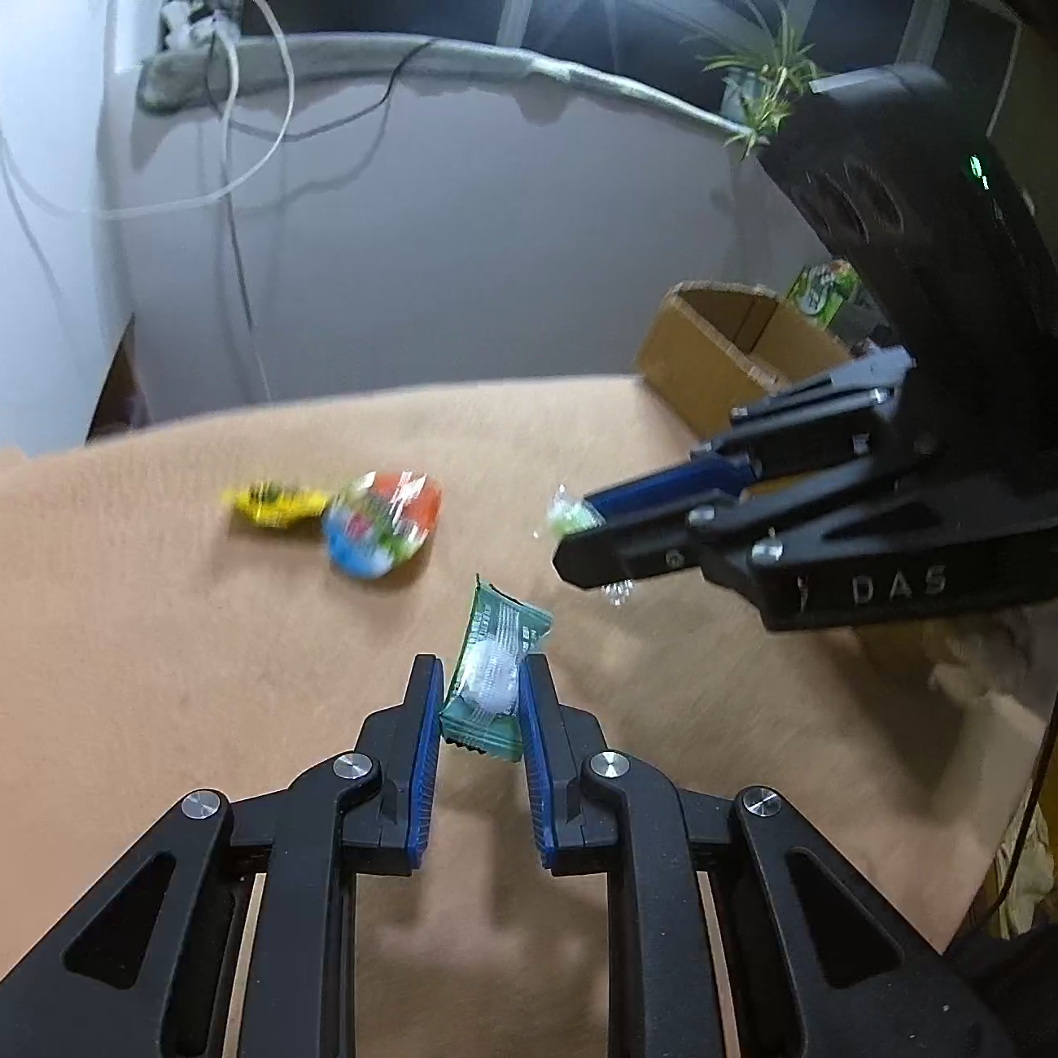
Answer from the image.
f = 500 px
### How wide does the round multicolour packet at pixel (378, 519) measure? Reply in plain English.
For the round multicolour packet at pixel (378, 519), the width is 5.1 cm.

### Identify whichever of the tan cloth at pixel (130, 648) and the cardboard box at pixel (718, 347) lies farther from the camera. Reply in plain English.
Comparing how far the tan cloth at pixel (130, 648) and the cardboard box at pixel (718, 347) are from the camera, the farther is the cardboard box.

### What's the spatial distance between the cardboard box at pixel (718, 347) and the round multicolour packet at pixel (378, 519)? Reply in plain English.
A straight line from the cardboard box at pixel (718, 347) to the round multicolour packet at pixel (378, 519) would be 19.7 cm long.

